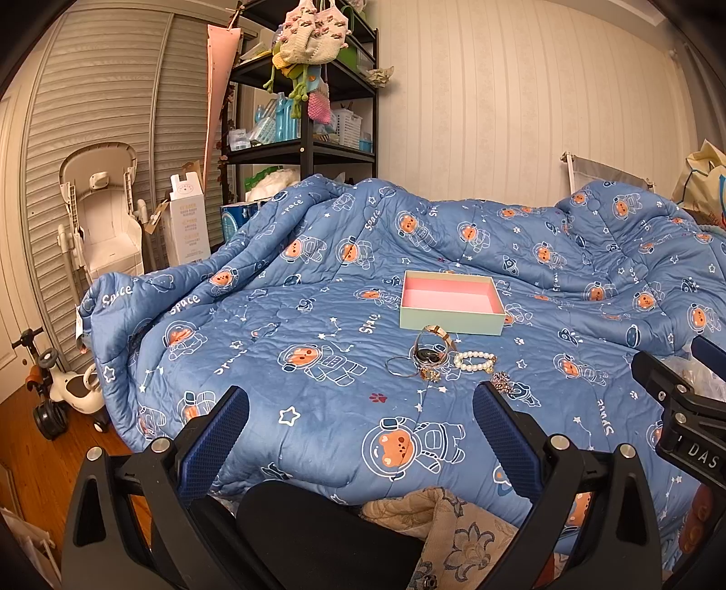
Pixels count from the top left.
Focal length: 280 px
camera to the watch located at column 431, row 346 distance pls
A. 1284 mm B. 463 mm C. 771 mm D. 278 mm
B

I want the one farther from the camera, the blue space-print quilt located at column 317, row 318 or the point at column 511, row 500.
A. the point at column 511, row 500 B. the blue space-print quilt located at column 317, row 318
B

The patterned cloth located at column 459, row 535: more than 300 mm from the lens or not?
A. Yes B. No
B

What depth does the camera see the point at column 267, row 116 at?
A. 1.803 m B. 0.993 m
B

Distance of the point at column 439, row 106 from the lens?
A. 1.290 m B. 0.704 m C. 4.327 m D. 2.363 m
A

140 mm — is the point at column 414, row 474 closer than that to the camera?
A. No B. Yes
A

